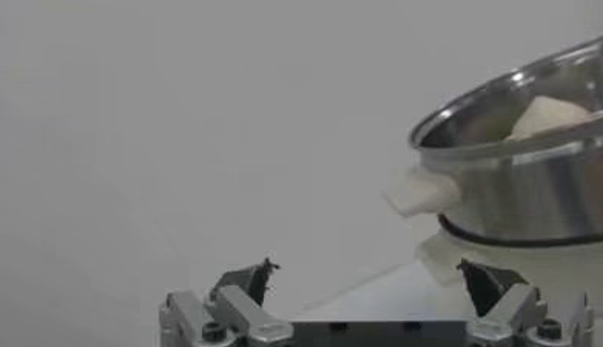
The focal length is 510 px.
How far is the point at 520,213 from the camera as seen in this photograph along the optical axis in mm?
326

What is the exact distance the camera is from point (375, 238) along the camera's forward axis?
717 mm

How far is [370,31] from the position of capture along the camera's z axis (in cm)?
65.2

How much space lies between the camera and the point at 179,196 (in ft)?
2.259

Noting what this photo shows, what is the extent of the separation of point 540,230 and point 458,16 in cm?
41.6

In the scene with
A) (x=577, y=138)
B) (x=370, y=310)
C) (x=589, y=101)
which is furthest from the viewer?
(x=370, y=310)

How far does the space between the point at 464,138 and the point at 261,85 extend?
0.963 feet

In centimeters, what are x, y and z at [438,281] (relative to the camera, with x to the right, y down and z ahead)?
(10.8, 8.4, 39.5)

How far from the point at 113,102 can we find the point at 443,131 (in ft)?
1.379

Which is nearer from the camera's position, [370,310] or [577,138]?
[577,138]

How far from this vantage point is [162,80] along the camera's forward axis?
25.73 inches

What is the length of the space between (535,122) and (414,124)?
0.827 ft

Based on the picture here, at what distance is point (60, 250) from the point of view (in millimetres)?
696

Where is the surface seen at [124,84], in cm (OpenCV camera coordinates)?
(-22.2, -11.3, 65.2)

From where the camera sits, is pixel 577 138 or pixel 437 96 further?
pixel 437 96

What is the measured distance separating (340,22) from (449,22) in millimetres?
146

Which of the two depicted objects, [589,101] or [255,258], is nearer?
[589,101]

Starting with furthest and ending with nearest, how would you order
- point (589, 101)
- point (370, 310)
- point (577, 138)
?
point (370, 310)
point (589, 101)
point (577, 138)

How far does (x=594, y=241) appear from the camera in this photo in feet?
0.983

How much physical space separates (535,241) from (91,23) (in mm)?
562

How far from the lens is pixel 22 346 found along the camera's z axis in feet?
2.378

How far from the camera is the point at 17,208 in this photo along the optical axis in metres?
0.680

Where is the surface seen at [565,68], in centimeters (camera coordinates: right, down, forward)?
(25.8, -10.2, 47.3)
